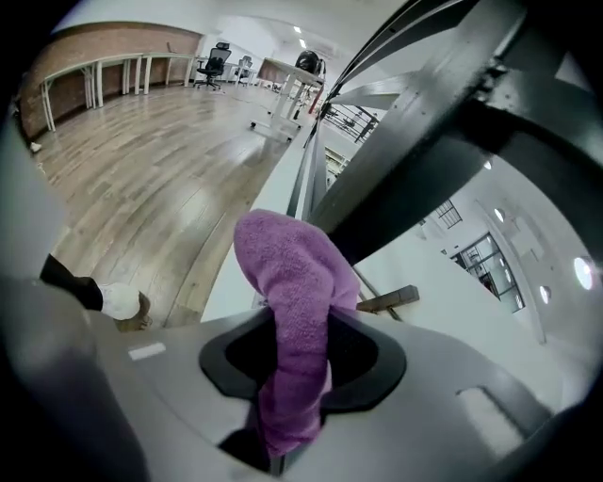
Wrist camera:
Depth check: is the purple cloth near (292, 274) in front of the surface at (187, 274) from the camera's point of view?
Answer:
Yes.
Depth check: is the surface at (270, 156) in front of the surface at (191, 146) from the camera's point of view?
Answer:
No.
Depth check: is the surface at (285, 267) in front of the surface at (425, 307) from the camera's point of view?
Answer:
Yes.
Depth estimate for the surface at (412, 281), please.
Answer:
The surface at (412, 281) lies at roughly 49.1 inches from the camera.
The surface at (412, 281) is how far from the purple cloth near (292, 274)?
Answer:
Measured in 3D, the distance from the purple cloth near (292, 274) to the surface at (412, 281) is 67.0 inches.
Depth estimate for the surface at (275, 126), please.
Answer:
The distance between the lens and the surface at (275, 126) is 55.3 inches.
